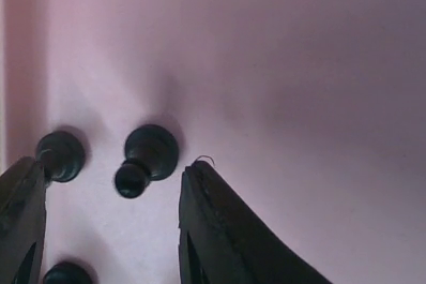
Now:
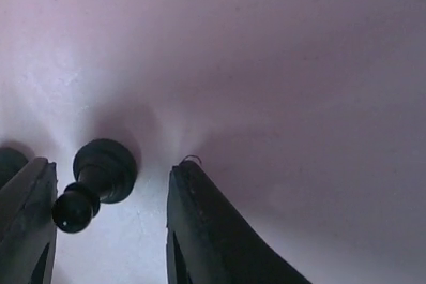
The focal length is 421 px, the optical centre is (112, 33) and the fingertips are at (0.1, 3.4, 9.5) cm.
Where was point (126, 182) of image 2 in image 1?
[170, 162]
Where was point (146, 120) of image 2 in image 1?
[190, 109]
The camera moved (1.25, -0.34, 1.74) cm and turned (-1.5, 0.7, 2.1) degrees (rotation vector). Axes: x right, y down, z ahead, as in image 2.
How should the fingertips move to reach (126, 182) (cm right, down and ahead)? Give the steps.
Match in image 1: (170, 162)
Lens distortion: small
Corrected for the turn = (170, 162) rotated by (1.5, -0.7, -2.1) degrees = (169, 148)
Shift in x = 169 - 126 = 43 px
Pixels from centre = 169 - 112 = 57 px
Depth = (focal length × move right - pixels from centre × move ahead) / shift = (421 × 1.25 - 57 × 1.74) / 43 = (526.25 - 99.18) / 43 = 427.07 / 43 = 9.9 cm
Right of the camera = (x - centre x) × depth / focal length = (126 - 112) × 9.9 / 421 = 0.3 cm
Down from the camera = (y - centre y) × depth / focal length = (182 - 33) × 9.9 / 421 = 3.5 cm
From the fingertips = (right, down, depth) - fingertips = (0.3, 3.5, 9.9) - (0.1, 3.4, 9.5) = (0.2, 0.1, 0.4) cm
Would the fingertips close on that exact spot? yes
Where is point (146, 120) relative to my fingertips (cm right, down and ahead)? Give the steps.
Match in image 1: (190, 109)
Lens distortion: small
Corrected for the turn = (190, 109) rotated by (1.5, -0.7, -2.1) degrees = (187, 95)
Shift in x = 187 - 146 = 41 px
Pixels from centre = 187 - 112 = 75 px
Depth = (focal length × move right - pixels from centre × move ahead) / shift = (421 × 1.25 - 75 × 1.74) / 41 = (526.25 - 130.5) / 41 = 395.75 / 41 = 9.7 cm
Right of the camera = (x - centre x) × depth / focal length = (146 - 112) × 9.7 / 421 = 0.8 cm
Down from the camera = (y - centre y) × depth / focal length = (120 - 33) × 9.7 / 421 = 2.0 cm
From the fingertips = (right, down, depth) - fingertips = (0.8, 2.0, 9.7) - (0.1, 3.4, 9.5) = (0.7, -1.4, 0.2) cm
Would the fingertips close on that exact spot? maybe
